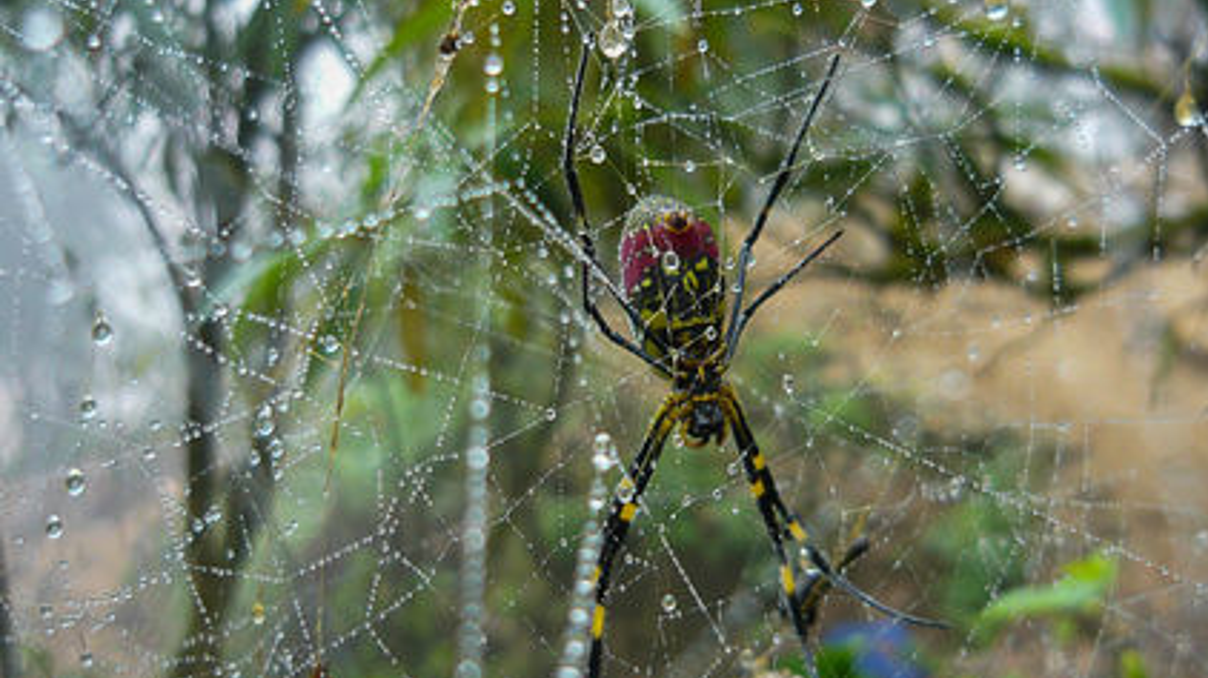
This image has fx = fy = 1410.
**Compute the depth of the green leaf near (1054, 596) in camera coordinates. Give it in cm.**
37.6 centimetres

